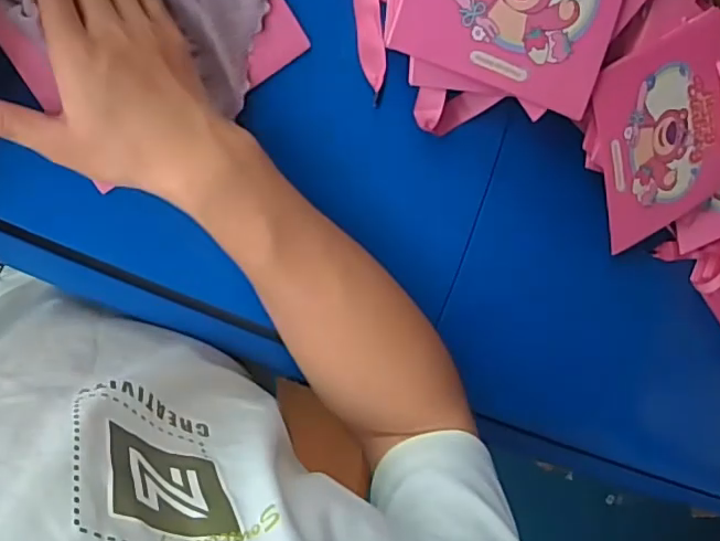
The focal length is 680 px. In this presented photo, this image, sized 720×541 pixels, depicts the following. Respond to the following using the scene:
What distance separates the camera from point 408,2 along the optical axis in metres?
0.424

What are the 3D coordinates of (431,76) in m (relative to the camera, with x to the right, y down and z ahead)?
(0.053, -0.129, 0.452)

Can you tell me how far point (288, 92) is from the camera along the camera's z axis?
43.4 centimetres

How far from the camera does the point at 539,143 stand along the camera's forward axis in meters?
0.522

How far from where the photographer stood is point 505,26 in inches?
17.53

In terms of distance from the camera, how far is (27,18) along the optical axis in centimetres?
32.5

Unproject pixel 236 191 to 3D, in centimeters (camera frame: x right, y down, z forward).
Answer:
(-6.5, -4.2, 35.1)

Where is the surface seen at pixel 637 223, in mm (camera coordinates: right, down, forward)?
(256, -36, 581)

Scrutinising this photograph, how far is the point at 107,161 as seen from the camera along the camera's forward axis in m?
0.333

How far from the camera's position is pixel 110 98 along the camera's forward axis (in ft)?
1.065

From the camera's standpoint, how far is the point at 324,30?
438mm

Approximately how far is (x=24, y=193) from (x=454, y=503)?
0.292m

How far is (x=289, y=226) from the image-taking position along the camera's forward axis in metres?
0.364

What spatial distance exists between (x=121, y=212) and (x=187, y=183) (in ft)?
0.157
